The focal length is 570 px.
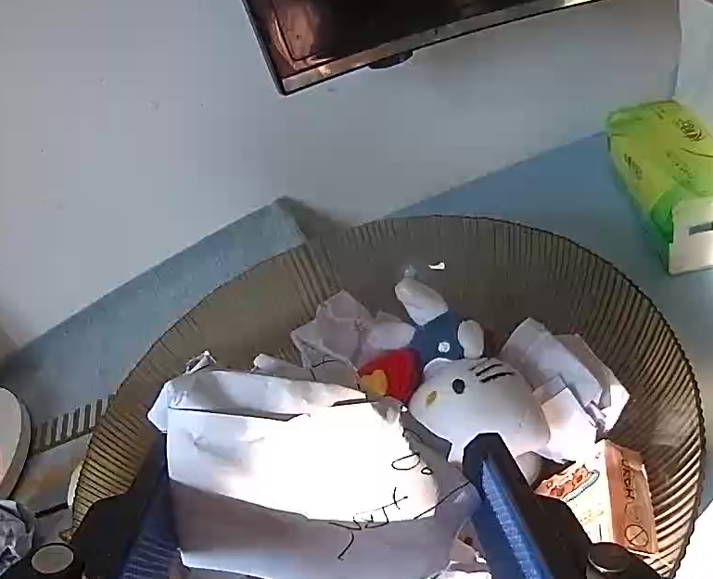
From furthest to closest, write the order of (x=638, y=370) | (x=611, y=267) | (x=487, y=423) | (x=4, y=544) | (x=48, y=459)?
(x=48, y=459), (x=4, y=544), (x=611, y=267), (x=638, y=370), (x=487, y=423)

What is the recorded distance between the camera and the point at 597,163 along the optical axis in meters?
0.441

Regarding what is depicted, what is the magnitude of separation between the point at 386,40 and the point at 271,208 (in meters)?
0.183

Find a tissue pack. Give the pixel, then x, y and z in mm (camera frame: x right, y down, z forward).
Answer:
(679, 170), at (201, -74, 310)

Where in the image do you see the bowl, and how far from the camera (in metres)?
(640, 346), 0.220 metres

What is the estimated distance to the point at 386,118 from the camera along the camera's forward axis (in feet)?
1.371

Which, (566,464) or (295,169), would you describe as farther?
(295,169)

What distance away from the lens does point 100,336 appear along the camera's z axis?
1.402ft

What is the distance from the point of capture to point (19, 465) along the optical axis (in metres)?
0.344

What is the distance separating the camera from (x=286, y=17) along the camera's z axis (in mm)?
264

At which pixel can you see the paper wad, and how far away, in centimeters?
(307, 485), 10.8 centimeters

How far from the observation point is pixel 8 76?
31.7cm

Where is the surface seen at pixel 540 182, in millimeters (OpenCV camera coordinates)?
(149, -87, 442)

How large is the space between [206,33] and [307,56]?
114mm

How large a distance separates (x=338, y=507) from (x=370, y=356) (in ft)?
0.494

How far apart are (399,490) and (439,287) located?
0.204 meters

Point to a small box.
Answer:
(598, 494)

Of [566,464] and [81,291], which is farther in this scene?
[81,291]

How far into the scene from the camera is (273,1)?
25.7 cm

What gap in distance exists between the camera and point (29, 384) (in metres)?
0.420

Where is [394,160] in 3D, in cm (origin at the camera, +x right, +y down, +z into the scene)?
(3.0, -10.1, 44.0)
